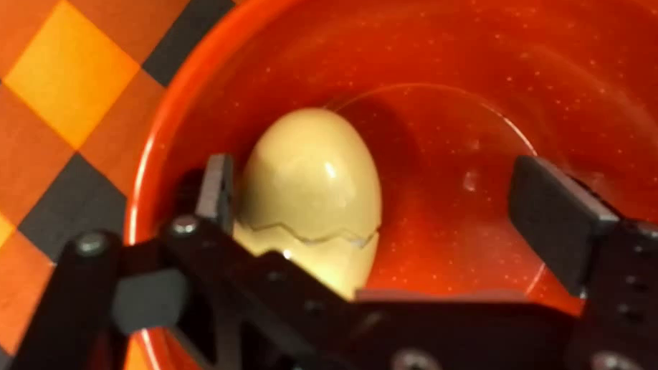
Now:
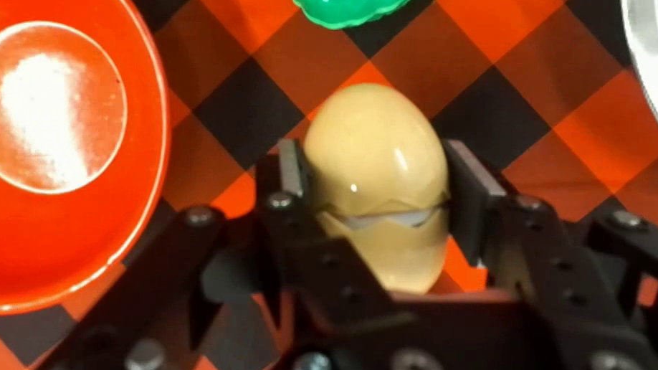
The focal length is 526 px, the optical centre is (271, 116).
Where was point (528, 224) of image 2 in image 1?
on the gripper
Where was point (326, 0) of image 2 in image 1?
out of view
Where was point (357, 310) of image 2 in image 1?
on the gripper
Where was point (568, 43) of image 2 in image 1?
out of view
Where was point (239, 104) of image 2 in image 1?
out of view
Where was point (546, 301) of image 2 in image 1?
on the gripper
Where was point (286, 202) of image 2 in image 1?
on the gripper
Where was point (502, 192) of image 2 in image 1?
on the gripper
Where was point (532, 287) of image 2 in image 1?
on the gripper
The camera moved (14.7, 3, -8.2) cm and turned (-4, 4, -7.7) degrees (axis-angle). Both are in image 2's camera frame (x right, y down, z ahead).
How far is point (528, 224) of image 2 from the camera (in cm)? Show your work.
Same point in image 1: it moves with the camera, so can't triangulate
Depth by eye ~ 11.7 cm
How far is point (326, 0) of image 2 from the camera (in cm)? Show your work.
Same point in image 1: out of view, so can't triangulate
Depth by eye ~ 20.8 cm
